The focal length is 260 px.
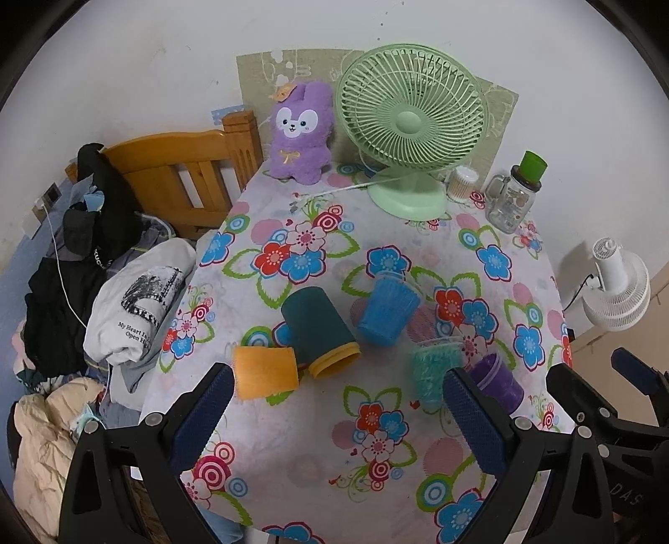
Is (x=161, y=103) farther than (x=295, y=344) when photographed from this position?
Yes

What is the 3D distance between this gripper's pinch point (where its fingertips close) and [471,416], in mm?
73

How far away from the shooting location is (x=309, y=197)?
0.499 meters

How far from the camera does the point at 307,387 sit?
31.5 centimetres

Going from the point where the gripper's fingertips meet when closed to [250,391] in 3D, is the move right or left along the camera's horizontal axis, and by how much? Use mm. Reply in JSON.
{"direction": "left", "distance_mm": 96}

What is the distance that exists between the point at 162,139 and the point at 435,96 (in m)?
0.672

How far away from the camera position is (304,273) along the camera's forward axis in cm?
40.4

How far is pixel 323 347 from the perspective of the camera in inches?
11.37

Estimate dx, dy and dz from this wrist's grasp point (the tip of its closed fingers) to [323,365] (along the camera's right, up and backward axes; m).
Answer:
(-0.015, -0.049, -0.149)

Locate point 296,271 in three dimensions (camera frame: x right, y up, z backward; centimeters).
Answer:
(-6.4, 3.1, -40.6)

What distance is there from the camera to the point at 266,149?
561 mm

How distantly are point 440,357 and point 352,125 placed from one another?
0.347 metres

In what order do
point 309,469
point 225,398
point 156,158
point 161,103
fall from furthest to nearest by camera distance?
point 156,158, point 161,103, point 309,469, point 225,398

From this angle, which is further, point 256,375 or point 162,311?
point 162,311

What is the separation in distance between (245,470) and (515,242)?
642 millimetres

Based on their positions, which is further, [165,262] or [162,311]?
[165,262]

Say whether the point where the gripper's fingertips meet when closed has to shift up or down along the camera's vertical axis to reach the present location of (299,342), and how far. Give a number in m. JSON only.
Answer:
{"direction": "down", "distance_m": 0.028}

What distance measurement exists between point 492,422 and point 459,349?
0.235 m

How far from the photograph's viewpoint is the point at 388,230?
45.6 cm

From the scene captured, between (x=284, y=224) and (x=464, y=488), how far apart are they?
20.46 inches

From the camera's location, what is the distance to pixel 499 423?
0.214 ft

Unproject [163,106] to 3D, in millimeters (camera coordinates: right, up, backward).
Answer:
(-463, 493, -432)

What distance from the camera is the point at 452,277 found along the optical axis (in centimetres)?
40.7

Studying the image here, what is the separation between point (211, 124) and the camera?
49.7 centimetres

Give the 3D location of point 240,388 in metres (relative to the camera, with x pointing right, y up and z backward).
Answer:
(-0.106, -0.107, -0.254)

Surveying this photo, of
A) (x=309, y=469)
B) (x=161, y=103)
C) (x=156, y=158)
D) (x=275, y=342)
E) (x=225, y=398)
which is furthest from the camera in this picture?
(x=156, y=158)

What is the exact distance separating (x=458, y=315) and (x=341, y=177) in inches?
15.13
